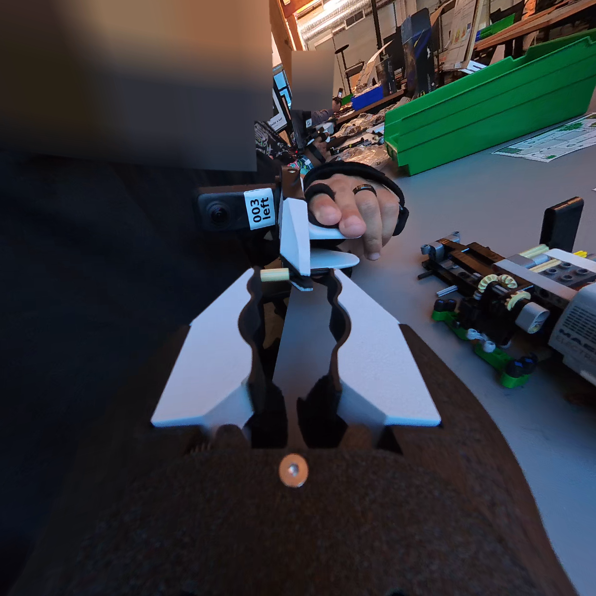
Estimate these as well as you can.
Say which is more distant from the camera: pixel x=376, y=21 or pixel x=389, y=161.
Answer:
pixel x=376, y=21
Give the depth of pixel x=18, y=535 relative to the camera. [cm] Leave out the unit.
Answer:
14.6
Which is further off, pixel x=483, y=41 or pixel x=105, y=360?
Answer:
pixel x=483, y=41
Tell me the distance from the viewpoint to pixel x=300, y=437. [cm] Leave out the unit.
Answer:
17.2
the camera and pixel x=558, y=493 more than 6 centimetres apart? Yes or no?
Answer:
yes
